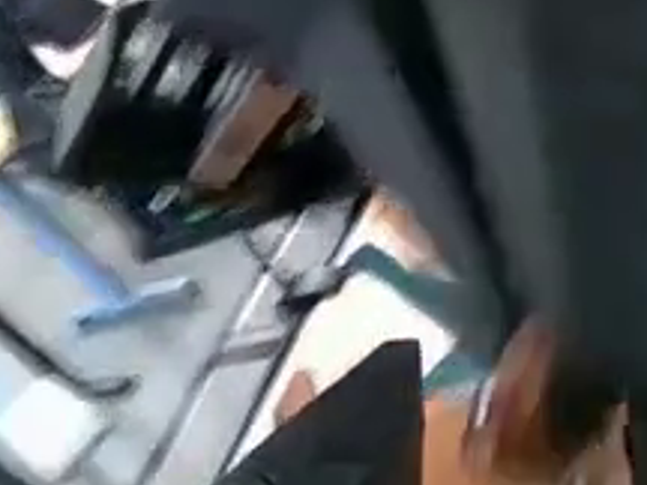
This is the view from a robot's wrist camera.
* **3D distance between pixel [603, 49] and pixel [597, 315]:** 2.5 centimeters
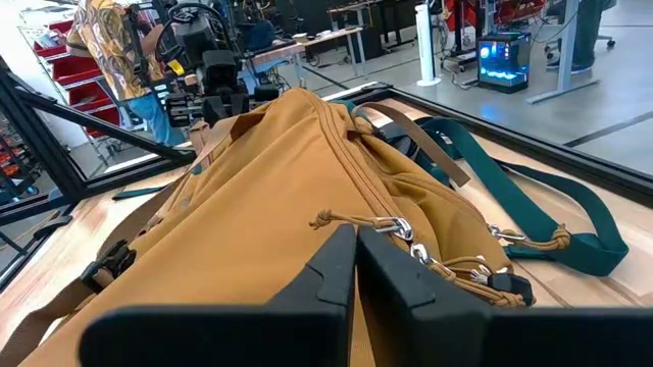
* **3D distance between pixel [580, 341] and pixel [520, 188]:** 39.4 centimeters
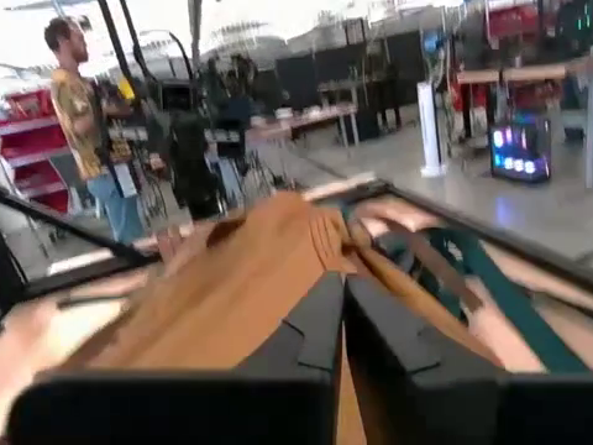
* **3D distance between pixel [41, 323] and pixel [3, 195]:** 22.0 centimeters
